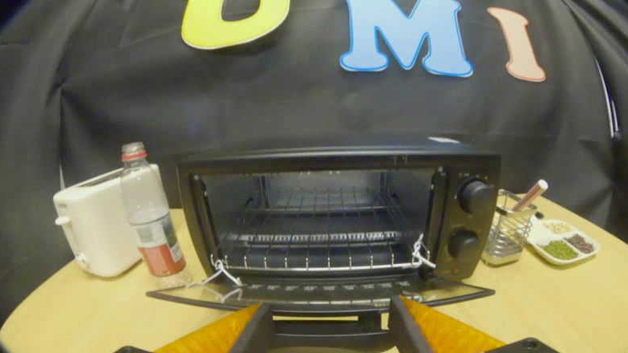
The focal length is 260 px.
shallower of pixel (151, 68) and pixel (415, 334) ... pixel (415, 334)
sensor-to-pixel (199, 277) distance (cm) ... 36.1
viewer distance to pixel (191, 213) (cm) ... 28.0
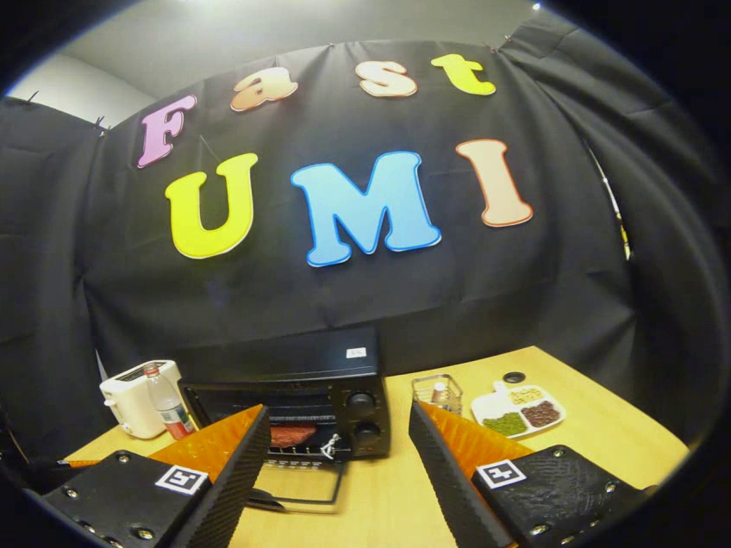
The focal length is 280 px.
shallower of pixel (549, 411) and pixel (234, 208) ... pixel (549, 411)
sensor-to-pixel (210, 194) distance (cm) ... 67.1
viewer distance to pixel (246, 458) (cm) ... 8.1
